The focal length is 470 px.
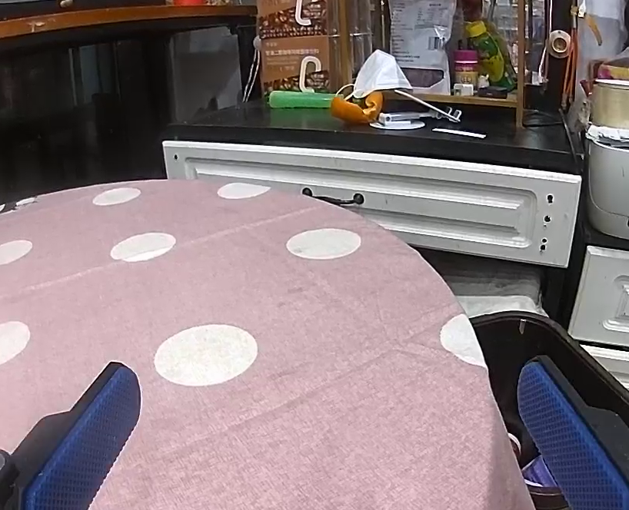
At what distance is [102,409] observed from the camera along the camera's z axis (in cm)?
8.8

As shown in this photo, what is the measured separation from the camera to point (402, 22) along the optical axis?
843mm

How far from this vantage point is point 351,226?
0.496 m

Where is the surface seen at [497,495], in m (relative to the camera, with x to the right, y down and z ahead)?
(0.088, 0.120, 0.199)

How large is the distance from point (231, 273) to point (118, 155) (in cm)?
124.8

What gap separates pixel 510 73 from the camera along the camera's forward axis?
0.859 m

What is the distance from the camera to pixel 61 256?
0.461 meters

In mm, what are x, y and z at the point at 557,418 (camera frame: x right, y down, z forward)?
(51, 36, 87)

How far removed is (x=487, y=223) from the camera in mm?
690

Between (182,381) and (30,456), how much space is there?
0.742 ft

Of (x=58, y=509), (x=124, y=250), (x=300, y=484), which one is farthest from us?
(x=124, y=250)

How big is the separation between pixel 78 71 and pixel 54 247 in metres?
1.157

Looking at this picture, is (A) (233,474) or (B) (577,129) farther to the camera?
(B) (577,129)

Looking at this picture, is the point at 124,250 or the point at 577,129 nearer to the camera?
the point at 124,250

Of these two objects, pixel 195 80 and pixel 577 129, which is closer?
pixel 577 129

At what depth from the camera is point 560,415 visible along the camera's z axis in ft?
0.282

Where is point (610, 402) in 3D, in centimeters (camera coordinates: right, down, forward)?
(34.5, 17.9, 45.9)

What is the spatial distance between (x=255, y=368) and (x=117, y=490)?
0.121 metres

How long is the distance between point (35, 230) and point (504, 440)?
1.873 feet

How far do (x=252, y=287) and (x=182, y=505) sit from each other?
0.214 meters

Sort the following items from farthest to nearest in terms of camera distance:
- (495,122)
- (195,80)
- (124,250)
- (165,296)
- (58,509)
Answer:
(195,80) > (495,122) > (124,250) > (165,296) > (58,509)

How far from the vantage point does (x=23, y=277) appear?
16.49 inches

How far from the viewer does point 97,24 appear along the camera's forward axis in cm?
72.9
